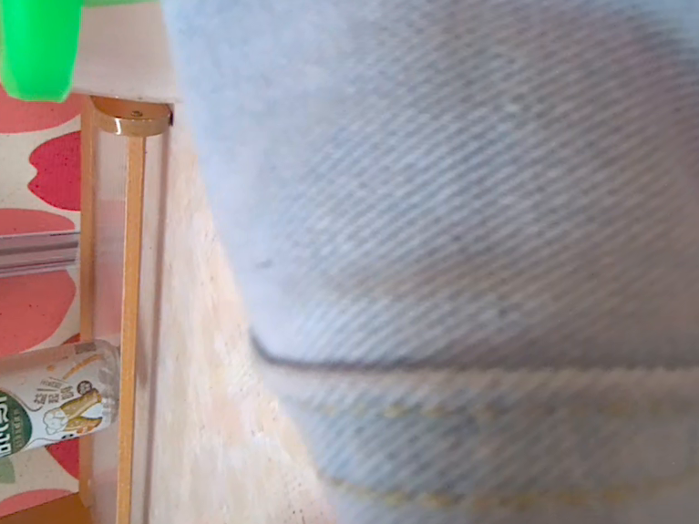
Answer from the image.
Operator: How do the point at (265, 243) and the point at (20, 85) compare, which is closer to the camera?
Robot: point at (265, 243)
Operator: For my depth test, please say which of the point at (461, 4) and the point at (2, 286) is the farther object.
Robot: point at (2, 286)
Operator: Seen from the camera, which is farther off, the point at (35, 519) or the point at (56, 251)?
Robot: point at (56, 251)
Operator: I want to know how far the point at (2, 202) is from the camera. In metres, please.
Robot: 0.837
